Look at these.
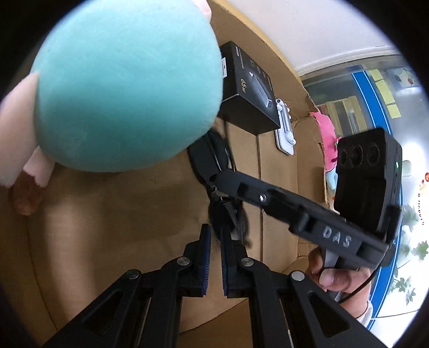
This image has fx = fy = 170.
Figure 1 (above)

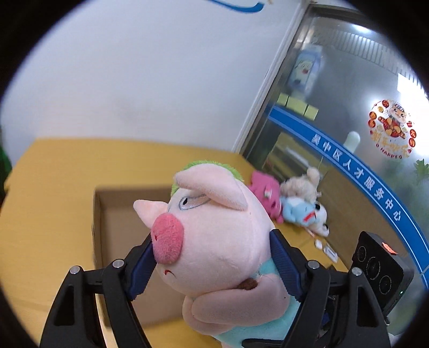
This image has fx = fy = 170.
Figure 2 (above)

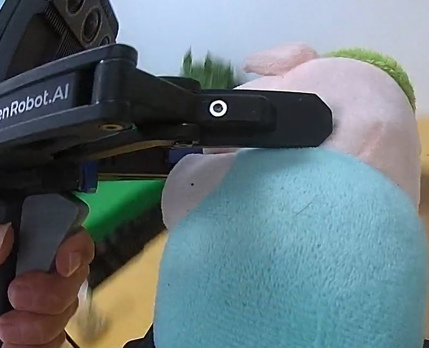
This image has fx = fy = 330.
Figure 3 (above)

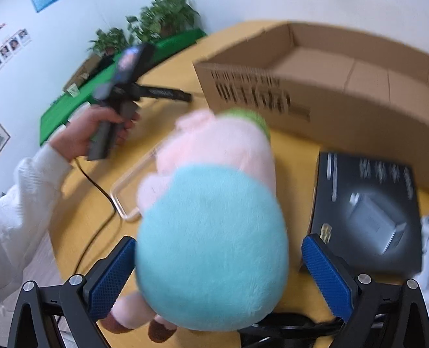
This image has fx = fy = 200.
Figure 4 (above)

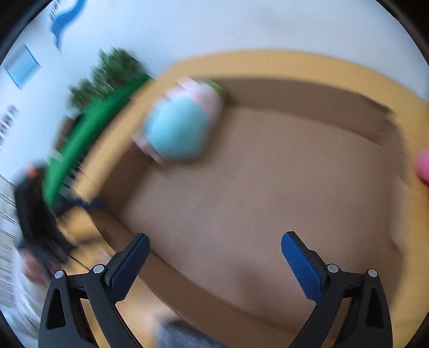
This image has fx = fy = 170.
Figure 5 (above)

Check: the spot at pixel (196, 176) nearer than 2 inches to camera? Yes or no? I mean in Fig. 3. No.
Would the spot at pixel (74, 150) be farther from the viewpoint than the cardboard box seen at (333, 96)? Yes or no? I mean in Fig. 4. Yes.
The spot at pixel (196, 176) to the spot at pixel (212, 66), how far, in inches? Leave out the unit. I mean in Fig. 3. 51.5
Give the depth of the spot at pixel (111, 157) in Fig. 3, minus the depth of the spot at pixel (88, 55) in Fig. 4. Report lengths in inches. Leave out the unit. -57.0
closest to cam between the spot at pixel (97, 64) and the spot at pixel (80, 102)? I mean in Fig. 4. spot at pixel (80, 102)
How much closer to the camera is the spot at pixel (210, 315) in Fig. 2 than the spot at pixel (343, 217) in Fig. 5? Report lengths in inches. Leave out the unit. 3.4
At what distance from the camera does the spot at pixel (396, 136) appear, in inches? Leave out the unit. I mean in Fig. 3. 3.2
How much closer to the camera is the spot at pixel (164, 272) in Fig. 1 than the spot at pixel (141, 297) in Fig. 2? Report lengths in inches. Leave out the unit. 7.8
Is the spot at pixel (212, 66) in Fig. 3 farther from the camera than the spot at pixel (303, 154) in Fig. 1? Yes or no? Yes.
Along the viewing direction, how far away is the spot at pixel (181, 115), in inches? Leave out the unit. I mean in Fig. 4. 12.8
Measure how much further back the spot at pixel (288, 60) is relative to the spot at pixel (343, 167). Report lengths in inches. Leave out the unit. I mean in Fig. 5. 7.7
